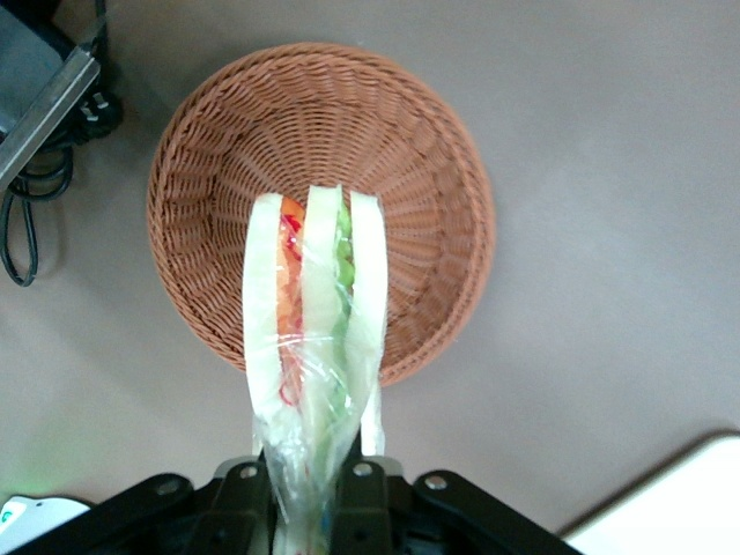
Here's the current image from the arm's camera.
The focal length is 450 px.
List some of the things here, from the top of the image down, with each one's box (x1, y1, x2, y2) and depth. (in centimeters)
- brown wicker basket: [148, 43, 495, 385], 38.5 cm
- black power plug: [68, 89, 124, 145], 39.2 cm
- white plastic device: [565, 434, 740, 555], 46.2 cm

